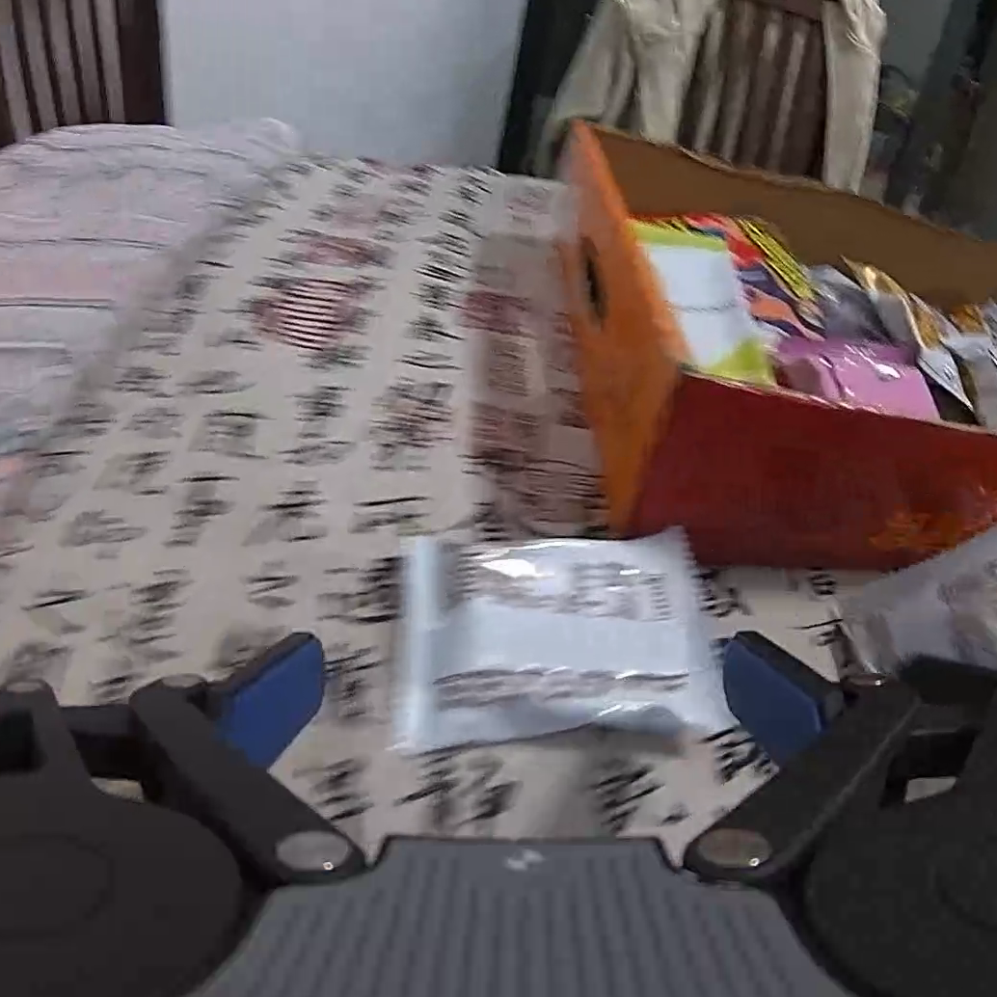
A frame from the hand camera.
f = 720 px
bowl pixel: No bowl visible
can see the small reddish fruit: No
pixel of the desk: 202,423
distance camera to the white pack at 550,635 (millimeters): 175
